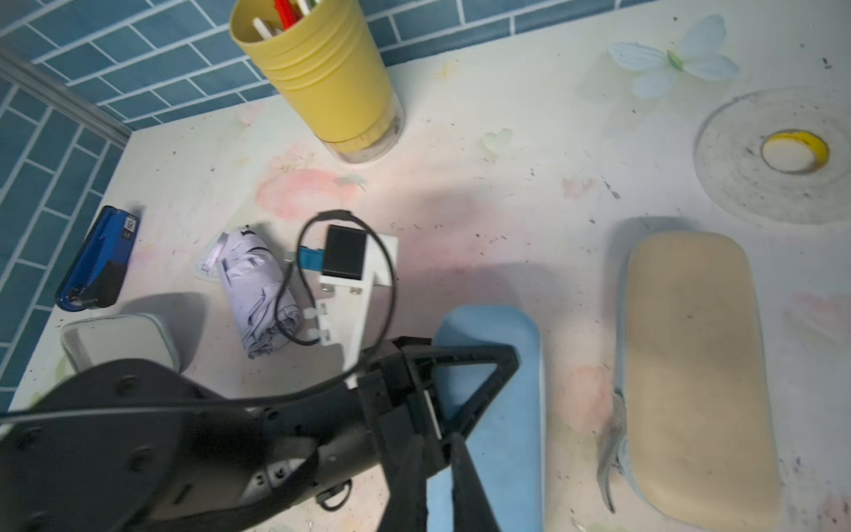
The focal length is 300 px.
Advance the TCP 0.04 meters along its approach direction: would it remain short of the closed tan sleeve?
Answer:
Yes
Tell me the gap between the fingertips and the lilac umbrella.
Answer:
0.304 meters
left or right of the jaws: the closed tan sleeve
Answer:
Right
